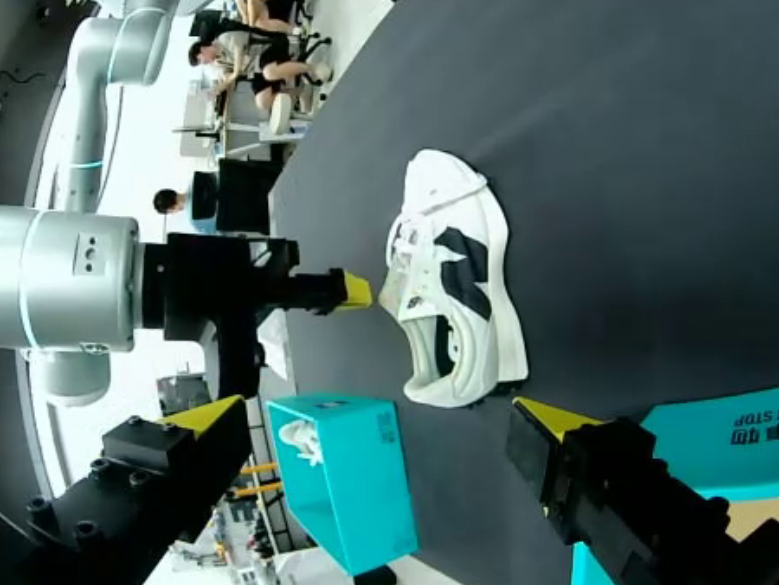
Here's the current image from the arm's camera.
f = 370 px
The shoe seen at [445, 296] has a width of 13 cm.
Between the shoebox seen at [350, 499] and the shoe seen at [445, 296], the distance is 38 cm.
The shoe seen at [445, 296] is at a depth of 33 cm.
